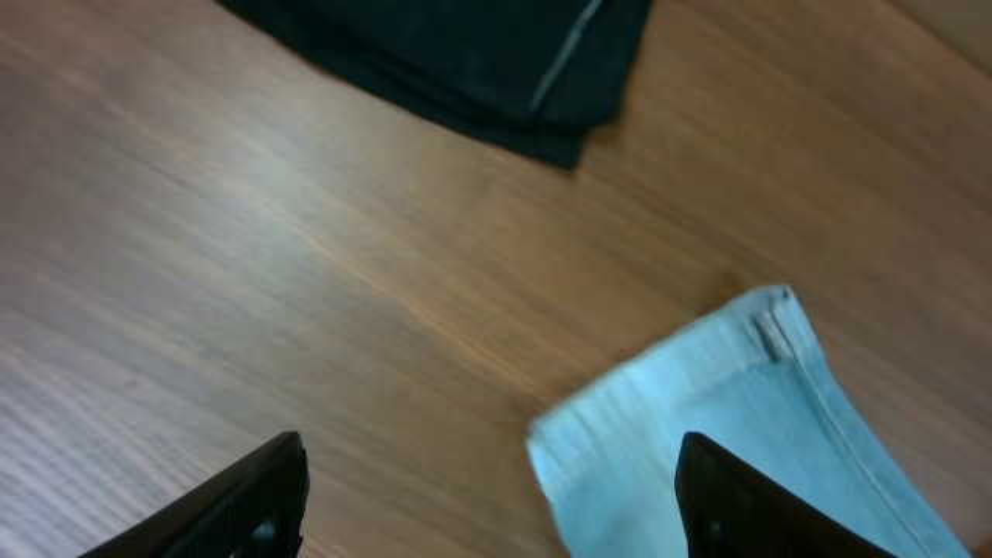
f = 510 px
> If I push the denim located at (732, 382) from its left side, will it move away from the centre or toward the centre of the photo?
away from the centre
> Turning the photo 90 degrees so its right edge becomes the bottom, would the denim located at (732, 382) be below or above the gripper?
below
